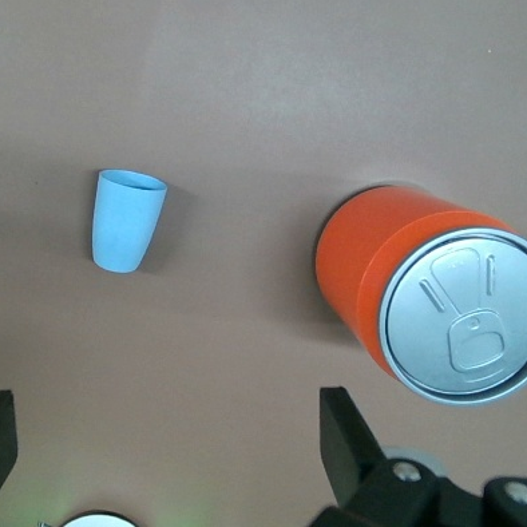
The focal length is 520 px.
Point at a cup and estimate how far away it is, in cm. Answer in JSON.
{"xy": [129, 198], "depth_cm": 56.6}
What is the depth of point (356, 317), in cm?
49.1
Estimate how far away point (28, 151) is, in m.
0.62
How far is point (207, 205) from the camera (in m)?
0.64
